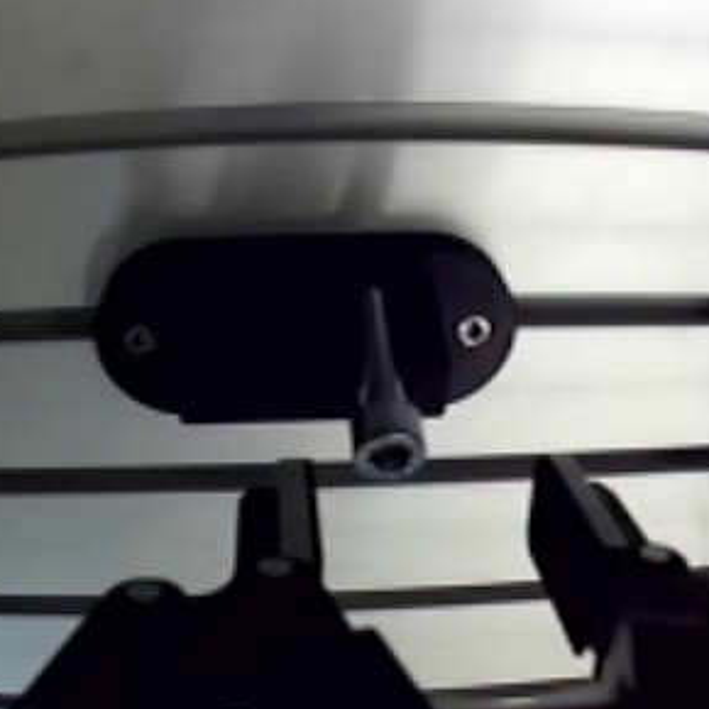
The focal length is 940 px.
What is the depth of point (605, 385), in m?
0.247
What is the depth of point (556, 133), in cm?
21.4
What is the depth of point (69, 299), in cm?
23.3
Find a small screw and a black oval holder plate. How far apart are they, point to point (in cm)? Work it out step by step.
Small screw: at (475, 328), depth ≈ 22.8 cm
Black oval holder plate: at (231, 314), depth ≈ 22.0 cm
Offset in the image plane ≈ 6.0 cm
Depth offset = 22.8 - 22.0 = 0.8 cm
Straight-line distance = √(offset in the image plane² + depth offset²) = √(6.0² + 0.8²) = 6.1 cm
